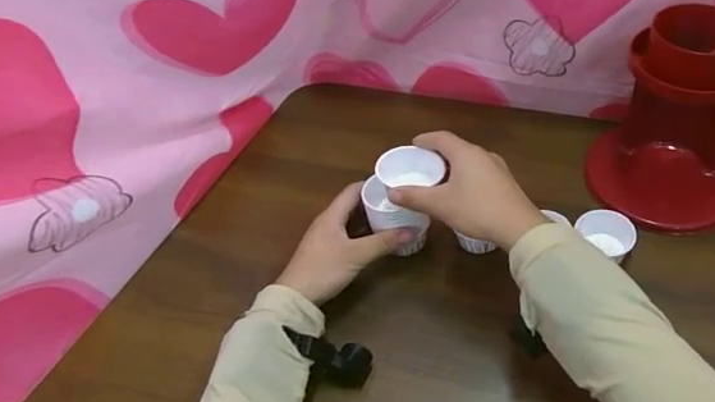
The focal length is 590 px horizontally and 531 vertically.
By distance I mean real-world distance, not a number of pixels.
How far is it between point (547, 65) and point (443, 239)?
240mm

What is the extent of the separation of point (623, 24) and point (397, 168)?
0.913 ft

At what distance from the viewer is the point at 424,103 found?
2.556 feet

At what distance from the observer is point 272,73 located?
722 mm

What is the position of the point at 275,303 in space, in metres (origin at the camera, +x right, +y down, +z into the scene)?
(-0.060, 0.086, 0.516)

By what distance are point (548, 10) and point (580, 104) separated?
0.482 feet

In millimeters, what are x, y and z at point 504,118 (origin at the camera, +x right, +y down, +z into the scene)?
(175, -108, 706)

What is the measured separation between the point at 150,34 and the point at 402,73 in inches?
11.32

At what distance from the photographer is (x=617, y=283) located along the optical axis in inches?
14.33

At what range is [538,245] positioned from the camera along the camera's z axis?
0.40 metres

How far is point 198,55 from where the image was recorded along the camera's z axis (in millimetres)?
619

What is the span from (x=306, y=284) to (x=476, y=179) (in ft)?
0.58

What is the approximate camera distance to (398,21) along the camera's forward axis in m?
0.67

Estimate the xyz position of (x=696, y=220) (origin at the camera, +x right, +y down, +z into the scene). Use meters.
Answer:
(0.340, 0.029, 0.558)

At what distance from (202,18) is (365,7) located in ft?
0.59

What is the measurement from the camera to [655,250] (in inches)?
21.69

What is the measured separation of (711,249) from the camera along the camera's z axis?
0.54 m

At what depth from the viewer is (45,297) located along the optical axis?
601 mm
